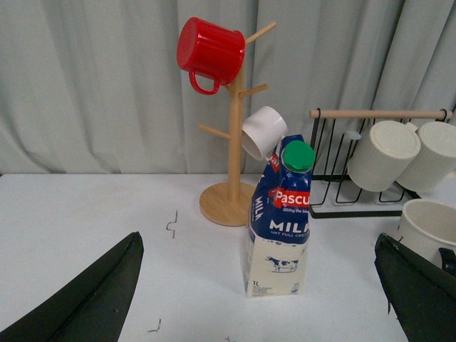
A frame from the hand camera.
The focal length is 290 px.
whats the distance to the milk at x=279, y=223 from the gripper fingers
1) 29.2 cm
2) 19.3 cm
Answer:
2
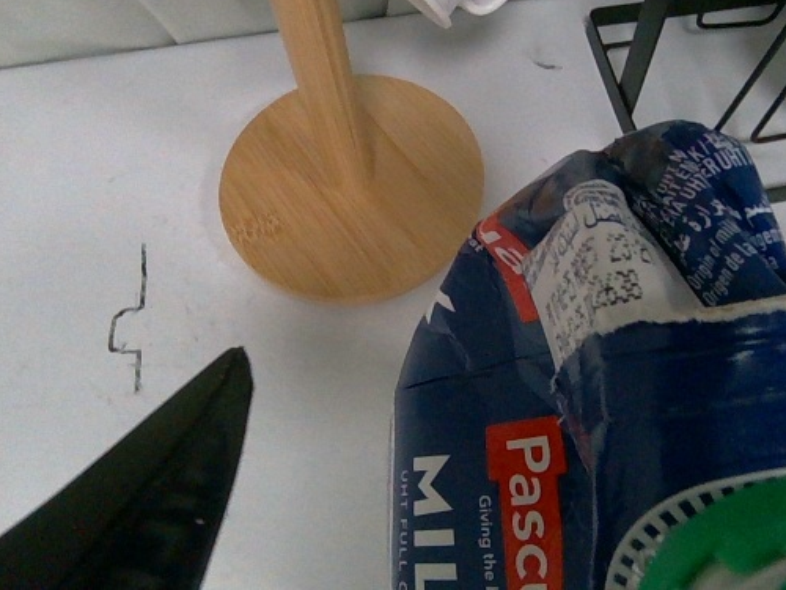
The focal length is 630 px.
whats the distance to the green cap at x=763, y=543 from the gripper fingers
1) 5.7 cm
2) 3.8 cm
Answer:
1
